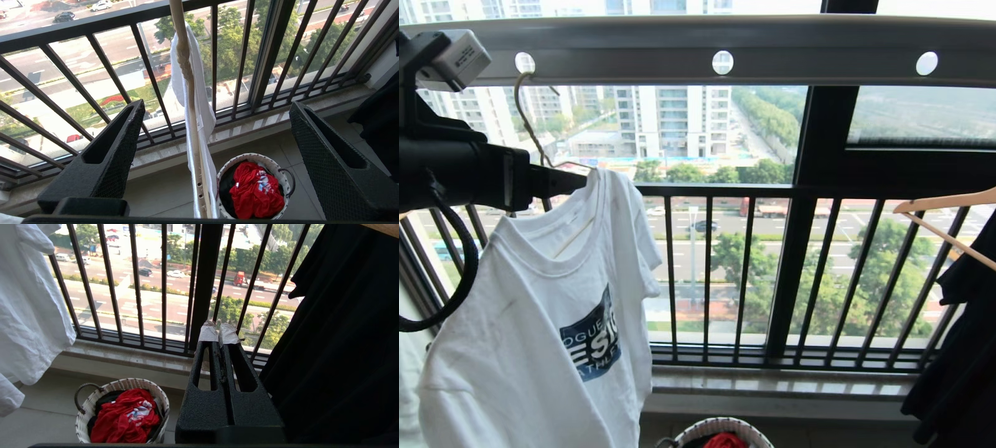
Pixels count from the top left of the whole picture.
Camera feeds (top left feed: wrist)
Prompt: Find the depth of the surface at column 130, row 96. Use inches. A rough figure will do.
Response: 27 in

